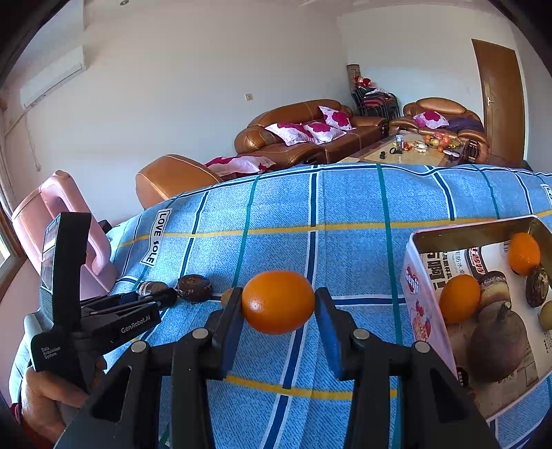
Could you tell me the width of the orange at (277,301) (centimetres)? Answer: 3.8 cm
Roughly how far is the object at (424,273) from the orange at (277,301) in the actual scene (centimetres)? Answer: 9.5 cm
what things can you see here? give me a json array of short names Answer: ["orange", "box with fruit in it", "blue striped tablecloth", "black handheld gripper", "brown leather sofa", "pink and white cushions", "pink chair", "air conditioner", "door", "hand"]
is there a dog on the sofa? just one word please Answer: no
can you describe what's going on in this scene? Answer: someone is using a black handheld gripper to hold an orange over a table with a blue striped cloth. a box on the right has more fruit in it, including oranges and some darker pieces. behind the table there's a living area with brown leather seats and patterned cushions.
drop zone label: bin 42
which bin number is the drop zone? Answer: bin 42
